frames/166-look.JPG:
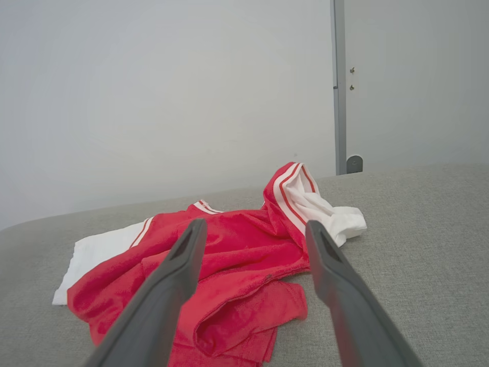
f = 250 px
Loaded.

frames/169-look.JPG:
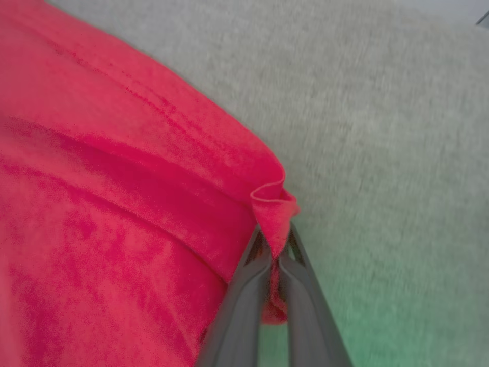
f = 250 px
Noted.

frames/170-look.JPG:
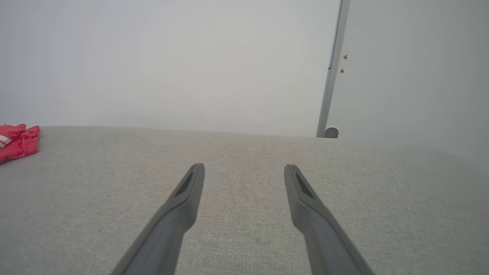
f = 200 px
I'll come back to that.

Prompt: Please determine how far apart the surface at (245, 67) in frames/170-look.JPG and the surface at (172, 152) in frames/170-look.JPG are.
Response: 12.5 inches or so.

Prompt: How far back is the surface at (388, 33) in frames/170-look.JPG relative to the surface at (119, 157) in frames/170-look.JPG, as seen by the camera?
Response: Around 5.5 inches, I think.

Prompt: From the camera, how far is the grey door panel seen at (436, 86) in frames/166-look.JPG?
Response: That's 21.5 inches.

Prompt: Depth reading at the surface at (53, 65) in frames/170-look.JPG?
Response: Approximately 23.1 inches.

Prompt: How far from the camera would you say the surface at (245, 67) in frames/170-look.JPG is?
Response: The camera is 21.6 inches from the surface at (245, 67) in frames/170-look.JPG.

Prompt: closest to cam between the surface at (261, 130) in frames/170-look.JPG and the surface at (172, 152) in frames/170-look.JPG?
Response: Going with the surface at (172, 152) in frames/170-look.JPG.

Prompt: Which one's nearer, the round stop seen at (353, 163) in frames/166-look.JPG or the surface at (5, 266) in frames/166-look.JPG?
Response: It's the surface at (5, 266) in frames/166-look.JPG.

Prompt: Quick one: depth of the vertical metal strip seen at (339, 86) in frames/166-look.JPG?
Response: The camera is 21.6 inches from the vertical metal strip seen at (339, 86) in frames/166-look.JPG.

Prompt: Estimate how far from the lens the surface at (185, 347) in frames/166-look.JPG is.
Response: Roughly 8.9 inches from the viewpoint.

